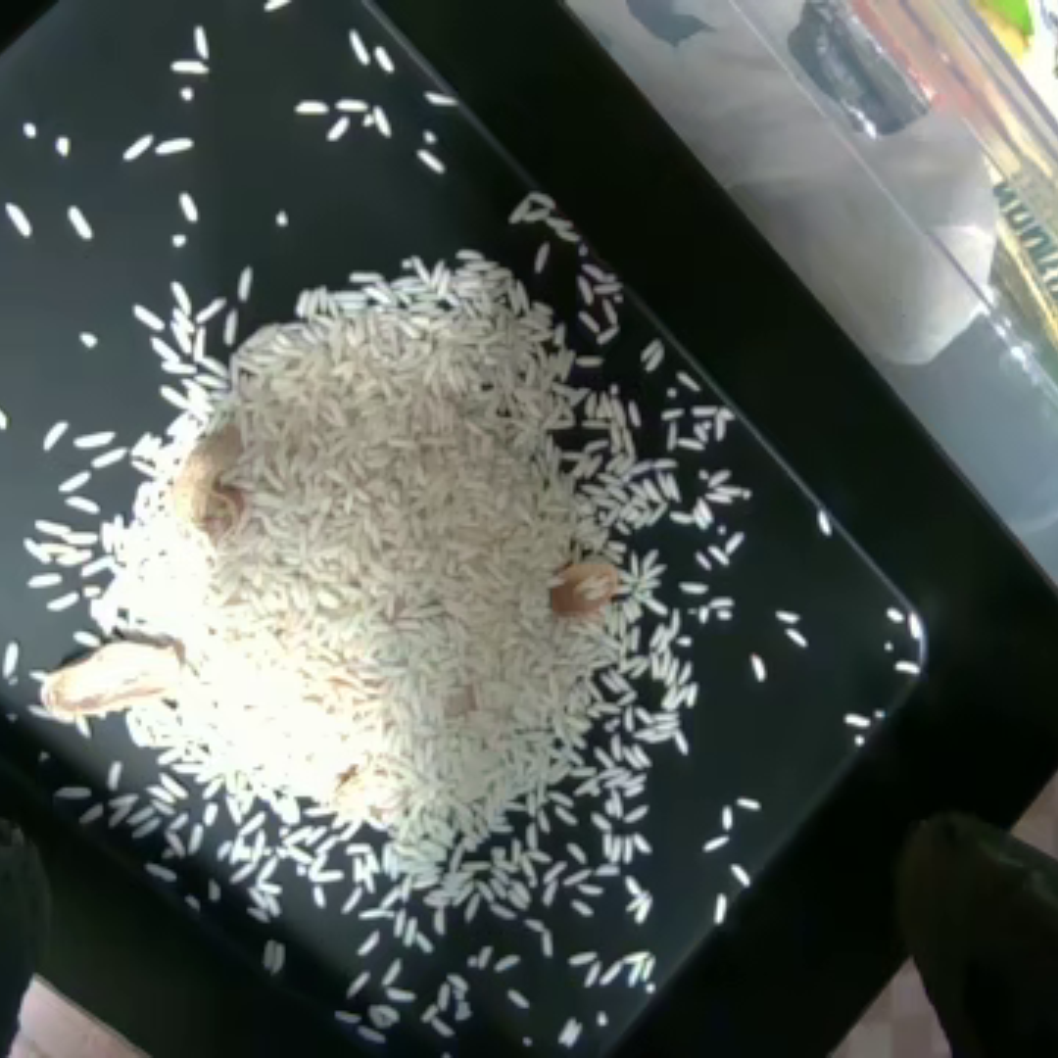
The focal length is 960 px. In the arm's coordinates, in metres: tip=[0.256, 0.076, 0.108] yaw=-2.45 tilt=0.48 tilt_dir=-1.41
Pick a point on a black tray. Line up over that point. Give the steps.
Black tray: at (806, 944)
Going straight down, the gripper lands at: (323, 662)
Gap right in the picture ≈ 0.111 m
Gap up in the picture ≈ -0.068 m
Picture right, in the arm's axes = (cos(yaw), sin(yaw)) = (cos(-2.45), sin(-2.45)) = (-0.770, -0.638)
Picture up, in the arm's axes = (-sin(yaw), cos(yaw)) = (0.638, -0.770)
Move = gap right × picture right + gap up × picture up = 0.111 × (-0.770, -0.638) + (-0.068) × (0.638, -0.770) = (-0.129, -0.018) m
Target = tip + move = (0.256, 0.076) + (-0.129, -0.018) = (0.127, 0.058) m
Length of the move = √((-0.129)² + (-0.018)²) = 0.130 m
Lined up already (within 0.02 m)? 0.130 ≥ 0.02, so no
